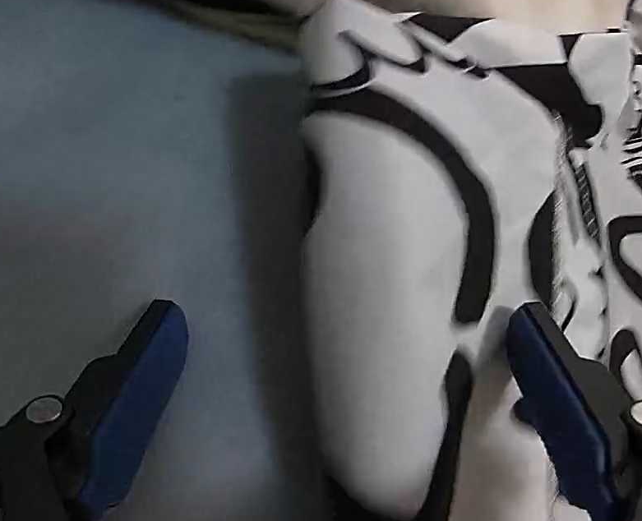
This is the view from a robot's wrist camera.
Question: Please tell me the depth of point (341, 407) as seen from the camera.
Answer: Its depth is about 9.7 cm.

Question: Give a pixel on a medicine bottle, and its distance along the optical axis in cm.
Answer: I can't answer that: there isn't a medicine bottle in the photo.

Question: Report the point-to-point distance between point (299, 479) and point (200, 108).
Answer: Straight line: 10.0 cm.

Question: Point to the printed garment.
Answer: (427, 238)

